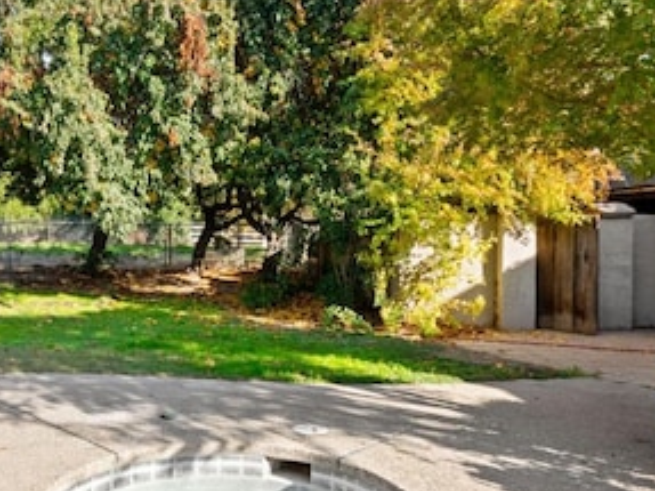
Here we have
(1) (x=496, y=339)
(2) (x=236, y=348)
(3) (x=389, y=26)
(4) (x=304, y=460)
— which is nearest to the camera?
(4) (x=304, y=460)

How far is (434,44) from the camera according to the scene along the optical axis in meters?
6.27

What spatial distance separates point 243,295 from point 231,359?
5.80m

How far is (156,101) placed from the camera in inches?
504

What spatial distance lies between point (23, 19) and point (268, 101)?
4.69m

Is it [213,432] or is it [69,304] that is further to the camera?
[69,304]

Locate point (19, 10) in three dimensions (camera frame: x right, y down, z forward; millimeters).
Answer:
(-5808, -4457, 13229)

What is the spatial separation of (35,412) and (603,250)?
32.2 feet

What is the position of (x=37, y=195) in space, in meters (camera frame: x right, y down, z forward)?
(-6.06, -1.05, 14.81)

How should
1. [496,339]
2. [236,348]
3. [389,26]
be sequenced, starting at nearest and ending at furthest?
1. [389,26]
2. [236,348]
3. [496,339]

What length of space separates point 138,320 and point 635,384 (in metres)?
7.03

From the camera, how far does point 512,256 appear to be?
41.9 feet

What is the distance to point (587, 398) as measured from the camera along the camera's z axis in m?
7.64

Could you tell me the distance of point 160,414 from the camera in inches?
242

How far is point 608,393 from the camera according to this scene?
7896mm

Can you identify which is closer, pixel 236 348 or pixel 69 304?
pixel 236 348

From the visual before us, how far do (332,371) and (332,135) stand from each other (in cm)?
552

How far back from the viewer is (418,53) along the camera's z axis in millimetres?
7162

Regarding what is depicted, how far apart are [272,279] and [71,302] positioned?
4.02m

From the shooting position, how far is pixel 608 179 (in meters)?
12.9

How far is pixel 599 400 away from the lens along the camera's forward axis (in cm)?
756

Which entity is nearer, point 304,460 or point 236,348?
point 304,460

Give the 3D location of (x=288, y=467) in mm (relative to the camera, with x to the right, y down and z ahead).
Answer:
(-298, 1583, 5408)
